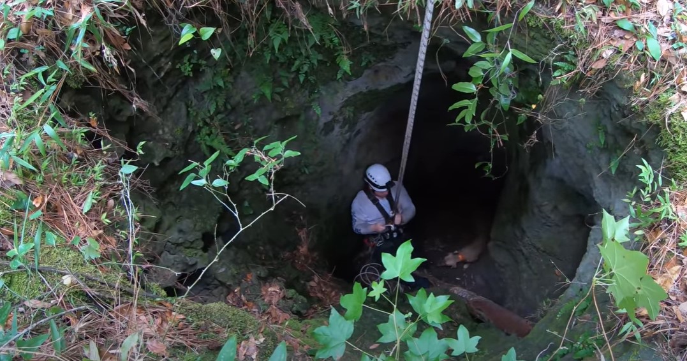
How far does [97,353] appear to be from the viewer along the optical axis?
1682 millimetres

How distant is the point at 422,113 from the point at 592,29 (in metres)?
2.62

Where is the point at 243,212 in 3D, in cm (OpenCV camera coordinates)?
(-92, 30, 388)

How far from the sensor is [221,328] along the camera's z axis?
2.24m

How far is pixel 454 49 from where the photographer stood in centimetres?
367

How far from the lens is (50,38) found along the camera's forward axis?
2.43 metres

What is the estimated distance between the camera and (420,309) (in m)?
1.67

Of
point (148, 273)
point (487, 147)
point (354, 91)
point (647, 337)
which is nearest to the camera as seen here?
point (647, 337)

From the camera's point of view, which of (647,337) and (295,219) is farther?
(295,219)

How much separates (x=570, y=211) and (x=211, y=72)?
341cm

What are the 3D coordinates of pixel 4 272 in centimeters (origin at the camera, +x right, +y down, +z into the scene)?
(-154, 42, 191)

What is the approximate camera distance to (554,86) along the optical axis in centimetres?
304

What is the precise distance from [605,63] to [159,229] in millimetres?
3239

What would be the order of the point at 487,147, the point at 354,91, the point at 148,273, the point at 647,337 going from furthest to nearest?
the point at 487,147 → the point at 354,91 → the point at 148,273 → the point at 647,337

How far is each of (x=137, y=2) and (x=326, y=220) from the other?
121 inches

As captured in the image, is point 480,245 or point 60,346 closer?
point 60,346

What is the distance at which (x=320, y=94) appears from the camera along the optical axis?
13.5 feet

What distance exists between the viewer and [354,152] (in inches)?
194

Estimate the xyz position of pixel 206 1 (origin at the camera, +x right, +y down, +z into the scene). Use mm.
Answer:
(-932, -1215, 2855)

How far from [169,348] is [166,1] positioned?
215 centimetres

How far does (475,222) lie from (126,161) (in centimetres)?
475

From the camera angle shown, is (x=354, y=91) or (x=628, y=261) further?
(x=354, y=91)

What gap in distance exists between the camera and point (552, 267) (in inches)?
165
